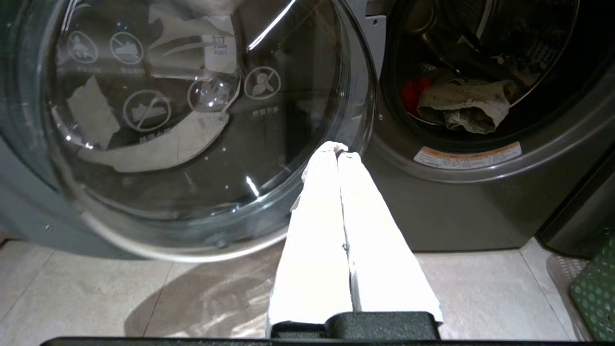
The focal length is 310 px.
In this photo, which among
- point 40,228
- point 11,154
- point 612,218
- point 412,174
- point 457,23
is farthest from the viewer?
point 457,23

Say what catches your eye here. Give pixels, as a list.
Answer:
- swung-open glass door (192, 119)

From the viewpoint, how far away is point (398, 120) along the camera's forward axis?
0.644 m

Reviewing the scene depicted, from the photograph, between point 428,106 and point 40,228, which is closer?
point 40,228

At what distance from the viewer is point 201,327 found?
725 mm

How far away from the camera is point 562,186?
0.737 metres

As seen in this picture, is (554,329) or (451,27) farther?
(451,27)

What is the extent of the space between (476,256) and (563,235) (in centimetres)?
24.1

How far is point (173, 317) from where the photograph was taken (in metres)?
0.740

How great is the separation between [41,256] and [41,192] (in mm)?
732

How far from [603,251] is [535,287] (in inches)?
7.44

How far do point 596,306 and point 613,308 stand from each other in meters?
0.045

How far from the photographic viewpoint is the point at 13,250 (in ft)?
2.826

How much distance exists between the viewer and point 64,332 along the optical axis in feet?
2.310

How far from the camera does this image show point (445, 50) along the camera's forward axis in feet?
3.416

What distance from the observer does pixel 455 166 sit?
69.1 centimetres

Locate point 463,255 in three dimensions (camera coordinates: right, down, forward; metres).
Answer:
(0.451, 0.227, 0.901)

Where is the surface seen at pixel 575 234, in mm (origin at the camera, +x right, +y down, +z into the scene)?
(742, 157, 851)
